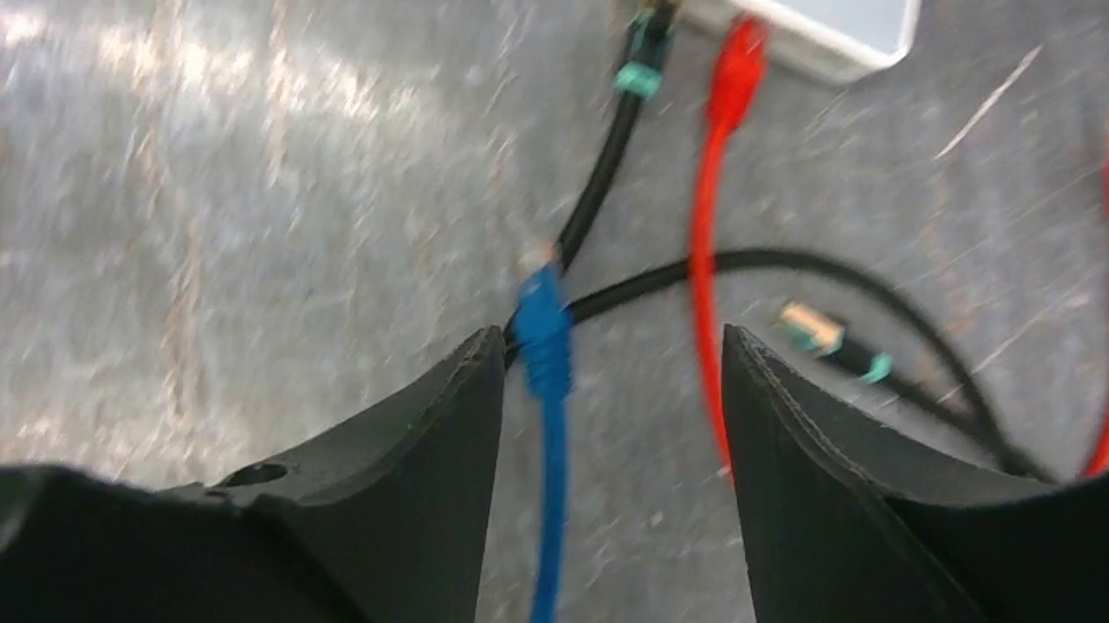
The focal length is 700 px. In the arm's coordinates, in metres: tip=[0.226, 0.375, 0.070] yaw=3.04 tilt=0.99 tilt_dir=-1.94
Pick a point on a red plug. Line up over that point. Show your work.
Red plug: pixel (739, 70)
Spot straight below the gripper: (550, 329)
Error right in the picture ≈ 0.057 m
Error up in the picture ≈ 0.077 m
Picture right, in the arm's axes = (cos(yaw), sin(yaw)) = (cos(3.04), sin(3.04)) = (-0.995, 0.101)
Picture up, in the arm's axes = (-sin(yaw), cos(yaw)) = (-0.101, -0.995)
Move = error right × picture right + error up × picture up = 0.057 × (-0.995, 0.101) + 0.077 × (-0.101, -0.995) = (-0.064, -0.071) m
New position = tip + move = (0.226, 0.375) + (-0.064, -0.071) = (0.162, 0.304) m
Distance to move = √((-0.064)² + (-0.071)²) = 0.096 m
Lined up before the move (within 0.02 m)? 0.096 ≥ 0.02, so no
